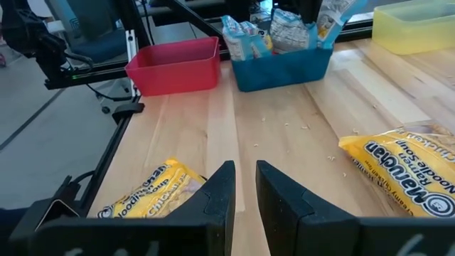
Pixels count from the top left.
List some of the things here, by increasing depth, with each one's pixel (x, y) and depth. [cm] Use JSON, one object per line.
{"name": "yellow snack bag", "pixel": [415, 165], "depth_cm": 22.8}
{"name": "yellow snack bag", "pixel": [172, 183], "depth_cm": 25.5}
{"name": "blue and white bag", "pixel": [237, 40], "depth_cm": 39.6}
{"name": "blue and white bag", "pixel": [258, 42], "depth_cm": 40.3}
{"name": "blue plastic bin", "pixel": [305, 65], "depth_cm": 42.8}
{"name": "yellow plastic bin", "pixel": [413, 26], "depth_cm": 42.8}
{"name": "red plastic bin", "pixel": [185, 66], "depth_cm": 44.2}
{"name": "office chair", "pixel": [92, 31], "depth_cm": 216.2}

